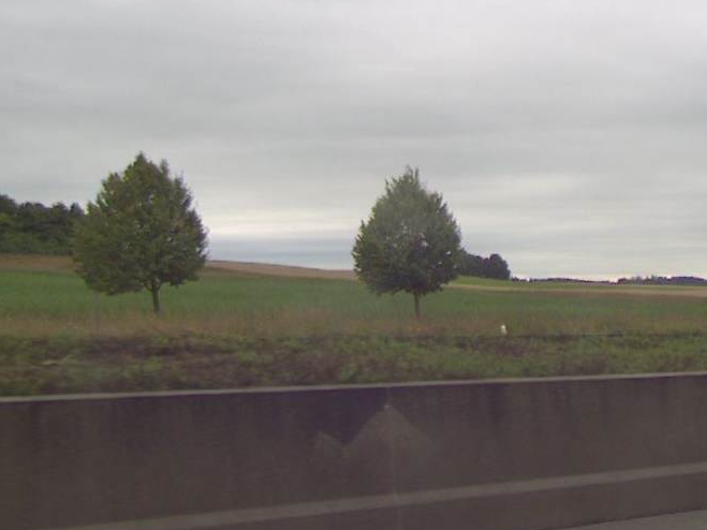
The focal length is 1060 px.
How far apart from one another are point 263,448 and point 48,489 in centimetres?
114

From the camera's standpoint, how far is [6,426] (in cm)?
506

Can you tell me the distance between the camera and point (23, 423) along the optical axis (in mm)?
5135

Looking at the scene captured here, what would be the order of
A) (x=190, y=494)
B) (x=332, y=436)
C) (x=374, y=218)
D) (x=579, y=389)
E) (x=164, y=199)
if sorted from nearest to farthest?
1. (x=190, y=494)
2. (x=332, y=436)
3. (x=579, y=389)
4. (x=164, y=199)
5. (x=374, y=218)

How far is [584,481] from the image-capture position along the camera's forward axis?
674cm

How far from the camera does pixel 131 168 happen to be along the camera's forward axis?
126 ft

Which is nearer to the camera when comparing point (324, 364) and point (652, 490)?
point (324, 364)

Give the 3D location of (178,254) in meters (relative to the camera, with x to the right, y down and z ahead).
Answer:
(-6.38, -0.34, 39.03)

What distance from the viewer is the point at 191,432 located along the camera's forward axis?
5516 mm

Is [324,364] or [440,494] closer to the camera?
[440,494]

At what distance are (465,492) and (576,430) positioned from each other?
962mm

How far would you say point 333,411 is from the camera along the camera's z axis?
593 centimetres

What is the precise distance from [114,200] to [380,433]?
3355 centimetres

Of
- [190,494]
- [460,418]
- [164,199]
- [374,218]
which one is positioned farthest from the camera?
[374,218]

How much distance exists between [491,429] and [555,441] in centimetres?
48

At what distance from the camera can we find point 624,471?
6.93m

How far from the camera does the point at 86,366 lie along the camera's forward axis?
607cm

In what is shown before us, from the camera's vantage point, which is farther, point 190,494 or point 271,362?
point 271,362

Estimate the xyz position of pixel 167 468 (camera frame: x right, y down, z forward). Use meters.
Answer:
(-0.94, 1.00, 5.40)

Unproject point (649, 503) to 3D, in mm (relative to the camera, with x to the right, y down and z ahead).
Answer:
(1970, 1520, 6907)

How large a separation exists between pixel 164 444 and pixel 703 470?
12.7 ft

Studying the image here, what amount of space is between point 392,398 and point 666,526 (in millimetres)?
1938

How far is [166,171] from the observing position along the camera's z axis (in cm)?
3931
